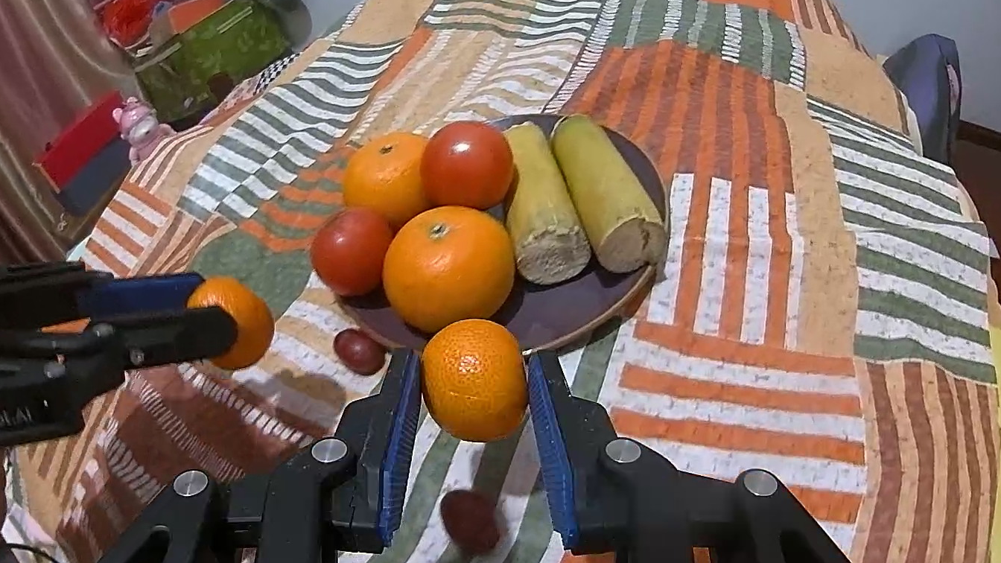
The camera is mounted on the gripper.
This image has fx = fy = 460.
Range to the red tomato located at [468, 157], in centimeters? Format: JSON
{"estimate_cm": 22.1}
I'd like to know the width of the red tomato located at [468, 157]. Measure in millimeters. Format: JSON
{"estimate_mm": 46}
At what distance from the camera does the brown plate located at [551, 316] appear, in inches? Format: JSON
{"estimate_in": 8.3}
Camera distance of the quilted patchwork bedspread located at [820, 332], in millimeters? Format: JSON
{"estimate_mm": 174}
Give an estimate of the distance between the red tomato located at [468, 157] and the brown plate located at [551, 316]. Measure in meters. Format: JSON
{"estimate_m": 0.086}
